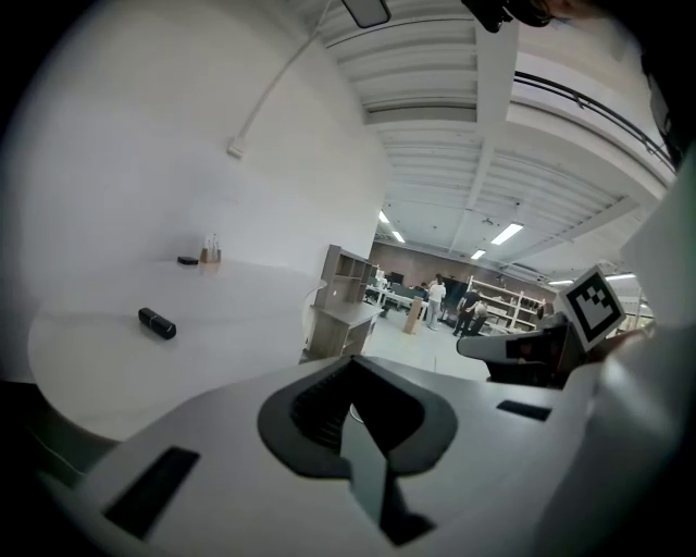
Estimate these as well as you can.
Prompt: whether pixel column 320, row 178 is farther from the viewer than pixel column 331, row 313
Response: no

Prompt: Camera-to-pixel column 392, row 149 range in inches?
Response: about 70.0 in

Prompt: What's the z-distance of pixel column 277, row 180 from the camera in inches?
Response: about 33.1 in

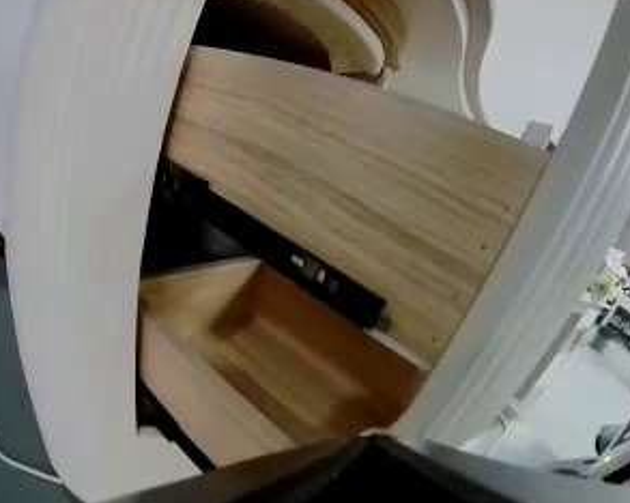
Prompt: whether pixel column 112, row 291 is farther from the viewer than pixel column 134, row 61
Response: yes

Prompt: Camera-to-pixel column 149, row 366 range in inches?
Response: about 10.8 in

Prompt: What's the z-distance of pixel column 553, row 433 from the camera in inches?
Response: about 51.8 in

